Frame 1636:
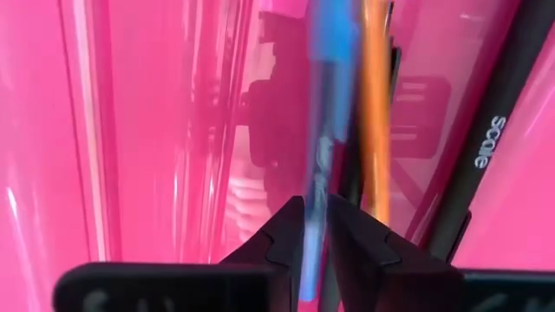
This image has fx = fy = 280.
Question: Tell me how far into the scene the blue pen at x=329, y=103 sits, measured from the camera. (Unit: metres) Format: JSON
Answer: {"answer_m": 0.096}

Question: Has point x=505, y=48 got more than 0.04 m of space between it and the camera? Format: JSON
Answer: {"answer": true}

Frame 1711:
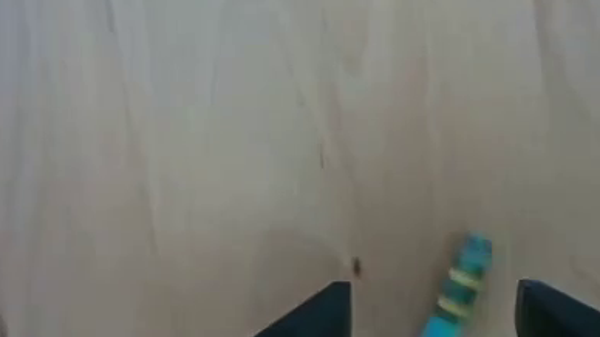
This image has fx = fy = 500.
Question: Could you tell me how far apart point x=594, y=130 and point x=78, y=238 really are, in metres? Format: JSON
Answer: {"answer_m": 0.125}

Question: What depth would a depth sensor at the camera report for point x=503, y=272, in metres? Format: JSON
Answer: {"answer_m": 0.111}

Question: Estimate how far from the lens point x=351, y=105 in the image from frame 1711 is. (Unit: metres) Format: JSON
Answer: {"answer_m": 0.119}

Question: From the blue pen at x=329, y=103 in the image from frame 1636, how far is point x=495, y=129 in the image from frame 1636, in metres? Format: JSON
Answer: {"answer_m": 0.057}

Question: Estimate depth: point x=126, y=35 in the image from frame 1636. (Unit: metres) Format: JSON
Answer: {"answer_m": 0.097}

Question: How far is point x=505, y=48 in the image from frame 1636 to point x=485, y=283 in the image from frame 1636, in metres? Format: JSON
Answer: {"answer_m": 0.089}

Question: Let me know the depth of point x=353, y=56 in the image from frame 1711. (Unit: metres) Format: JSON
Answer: {"answer_m": 0.120}

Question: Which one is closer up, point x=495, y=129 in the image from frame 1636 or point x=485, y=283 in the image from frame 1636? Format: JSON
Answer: {"answer": "point x=485, y=283 in the image from frame 1636"}

